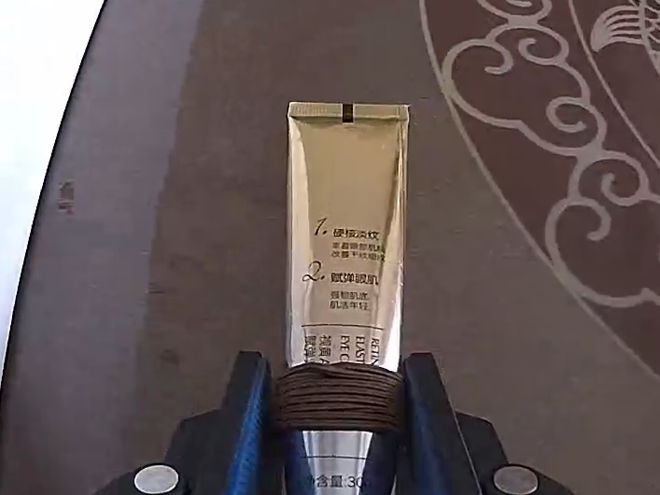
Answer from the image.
For the gold tube @ column 344, row 288, the width is 1.0 in.
Tip to tip, the gold tube @ column 344, row 288 measures about 2.3 in.
